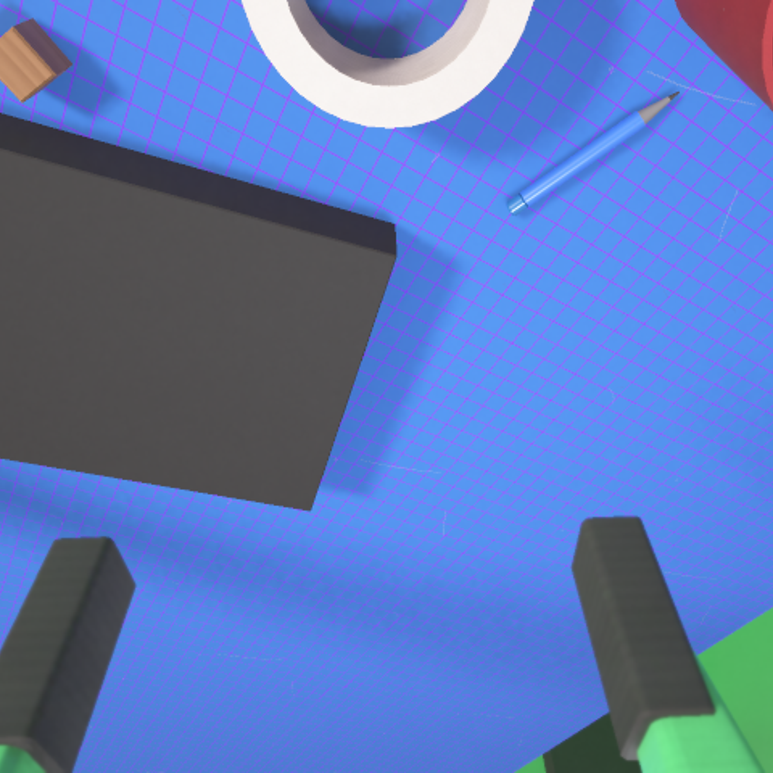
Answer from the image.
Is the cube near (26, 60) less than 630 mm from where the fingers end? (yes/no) yes
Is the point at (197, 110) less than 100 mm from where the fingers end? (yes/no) no
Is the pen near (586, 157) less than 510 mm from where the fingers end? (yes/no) yes
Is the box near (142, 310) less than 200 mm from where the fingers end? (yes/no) no
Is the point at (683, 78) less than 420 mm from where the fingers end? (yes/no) yes
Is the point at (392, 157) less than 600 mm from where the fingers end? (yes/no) yes
